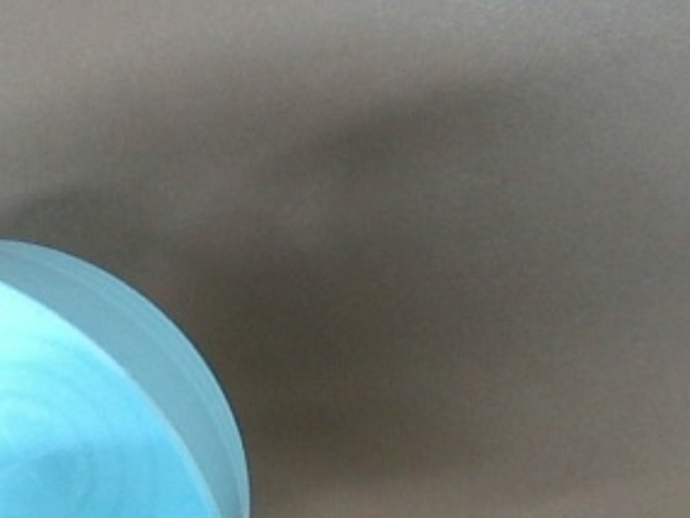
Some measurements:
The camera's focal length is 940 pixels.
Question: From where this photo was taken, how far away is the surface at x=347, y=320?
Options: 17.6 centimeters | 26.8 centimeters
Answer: 26.8 centimeters

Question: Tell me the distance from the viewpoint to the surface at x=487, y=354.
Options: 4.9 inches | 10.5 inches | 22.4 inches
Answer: 10.5 inches

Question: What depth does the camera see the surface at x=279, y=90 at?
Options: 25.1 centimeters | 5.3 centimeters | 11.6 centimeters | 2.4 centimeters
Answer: 25.1 centimeters

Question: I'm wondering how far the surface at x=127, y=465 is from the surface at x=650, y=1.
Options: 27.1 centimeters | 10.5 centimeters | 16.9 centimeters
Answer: 16.9 centimeters

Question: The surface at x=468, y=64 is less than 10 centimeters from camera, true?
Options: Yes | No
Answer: No

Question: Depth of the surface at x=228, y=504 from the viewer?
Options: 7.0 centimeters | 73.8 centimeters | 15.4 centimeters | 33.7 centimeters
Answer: 15.4 centimeters

